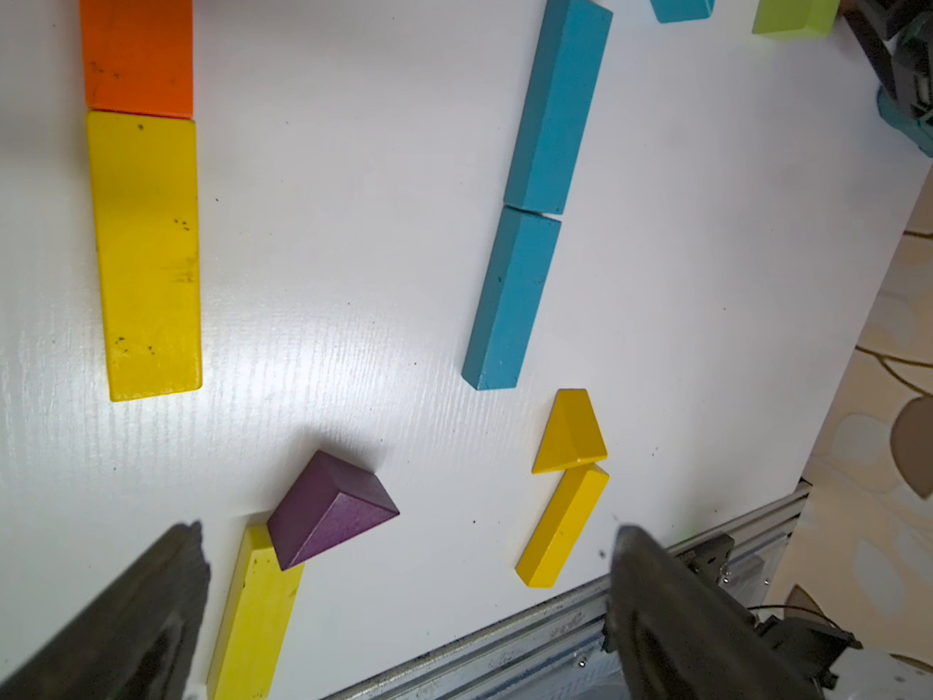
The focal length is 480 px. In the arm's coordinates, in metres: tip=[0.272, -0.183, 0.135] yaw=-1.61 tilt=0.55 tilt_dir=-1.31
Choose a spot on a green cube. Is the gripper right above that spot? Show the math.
Green cube: pixel (799, 0)
Where the gripper would land: (256, 327)
Offset right in the picture ≈ 0.312 m
Offset up in the picture ≈ 0.136 m
Picture right, in the arm's axes = (cos(yaw), sin(yaw)) = (cos(-1.61), sin(-1.61)) = (-0.039, -0.999)
Picture up, in the arm's axes = (-sin(yaw), cos(yaw)) = (0.999, -0.039)
Move = offset right × picture right + offset up × picture up = 0.312 × (-0.039, -0.999) + 0.136 × (0.999, -0.039) = (0.124, -0.317) m
New position = tip + move = (0.272, -0.183) + (0.124, -0.317) = (0.396, -0.500) m
Distance to move = √(0.124² + (-0.317)²) = 0.340 m
Lined up (within 0.02 m)? 0.340 ≥ 0.02, so no
